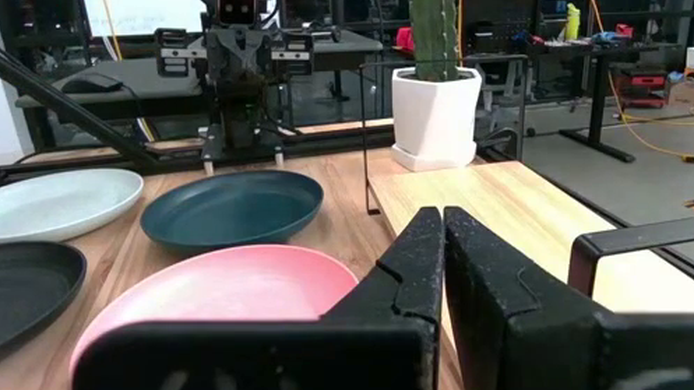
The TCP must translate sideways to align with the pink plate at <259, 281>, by 14.2 cm to the left.
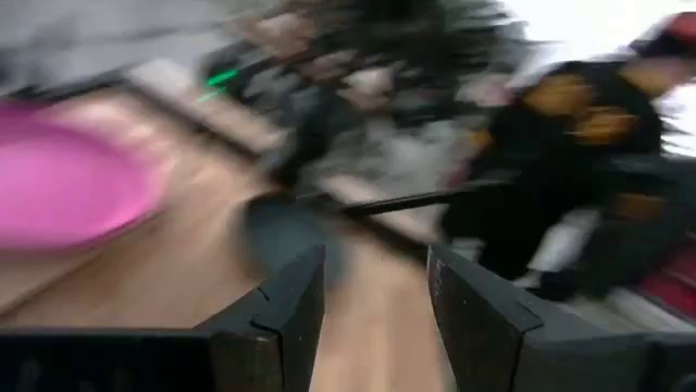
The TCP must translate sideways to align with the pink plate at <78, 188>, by 30.7 cm to the left.
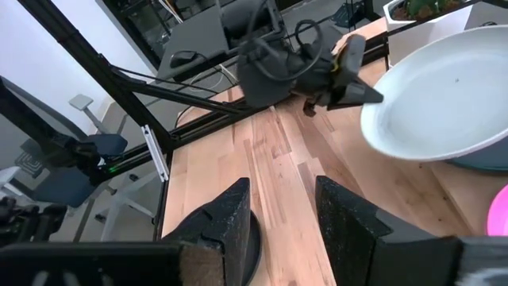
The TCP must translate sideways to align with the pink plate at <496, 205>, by 23.5 cm to the right.
